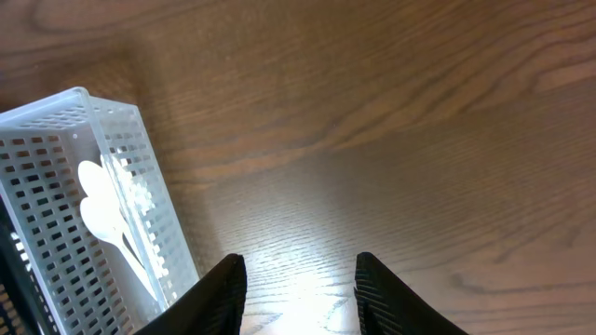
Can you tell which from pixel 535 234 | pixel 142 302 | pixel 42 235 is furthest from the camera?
pixel 142 302

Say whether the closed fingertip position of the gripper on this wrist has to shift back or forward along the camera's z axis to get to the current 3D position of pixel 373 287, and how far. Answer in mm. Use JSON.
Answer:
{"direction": "back", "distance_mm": 21}

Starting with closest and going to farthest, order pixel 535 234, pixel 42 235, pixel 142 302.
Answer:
1. pixel 42 235
2. pixel 535 234
3. pixel 142 302

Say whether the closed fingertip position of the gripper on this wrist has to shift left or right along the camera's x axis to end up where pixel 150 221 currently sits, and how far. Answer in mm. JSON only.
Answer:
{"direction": "left", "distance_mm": 152}

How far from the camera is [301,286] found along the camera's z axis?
0.37 m

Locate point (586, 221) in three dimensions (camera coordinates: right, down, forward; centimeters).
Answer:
(32.0, 6.2, 33.0)

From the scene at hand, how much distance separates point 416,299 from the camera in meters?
0.06

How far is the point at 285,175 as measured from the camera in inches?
13.85

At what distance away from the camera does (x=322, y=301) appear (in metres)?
0.37

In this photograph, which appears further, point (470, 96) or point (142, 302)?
point (142, 302)

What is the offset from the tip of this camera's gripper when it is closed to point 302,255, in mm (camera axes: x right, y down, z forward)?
(9, 73, 270)

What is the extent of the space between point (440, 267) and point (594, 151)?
0.20 meters

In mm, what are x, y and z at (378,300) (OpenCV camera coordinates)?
(20, 32, 71)

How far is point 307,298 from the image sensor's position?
37.4 centimetres

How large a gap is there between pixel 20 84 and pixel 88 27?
0.11 metres

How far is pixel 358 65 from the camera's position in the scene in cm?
32.6

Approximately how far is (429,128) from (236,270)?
0.994 ft

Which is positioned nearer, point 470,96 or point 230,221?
point 470,96

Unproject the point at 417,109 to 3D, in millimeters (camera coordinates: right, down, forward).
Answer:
(133, -62, 327)

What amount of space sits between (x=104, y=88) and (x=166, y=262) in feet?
0.71

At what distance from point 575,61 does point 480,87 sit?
9.4cm

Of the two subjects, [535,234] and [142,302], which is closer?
[535,234]

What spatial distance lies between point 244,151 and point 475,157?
0.846ft

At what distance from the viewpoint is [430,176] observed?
33.7 cm

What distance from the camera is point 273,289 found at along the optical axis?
14.80 inches

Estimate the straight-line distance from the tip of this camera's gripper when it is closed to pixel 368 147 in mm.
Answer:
263

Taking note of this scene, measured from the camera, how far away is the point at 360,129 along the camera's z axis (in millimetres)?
336
